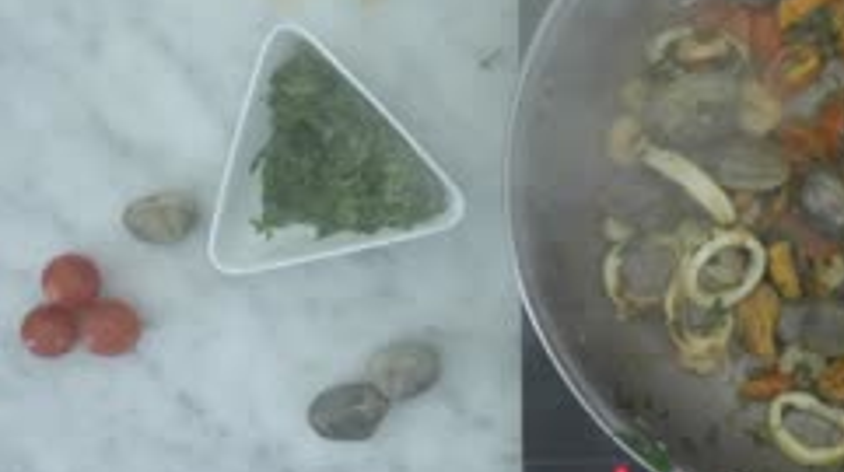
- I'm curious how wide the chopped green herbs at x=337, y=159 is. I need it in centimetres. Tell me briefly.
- Somewhere near 8.7 centimetres.
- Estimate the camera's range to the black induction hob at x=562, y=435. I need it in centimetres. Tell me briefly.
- 105.2 centimetres.
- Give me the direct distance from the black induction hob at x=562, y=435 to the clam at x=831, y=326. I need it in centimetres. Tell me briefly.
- 14.1 centimetres
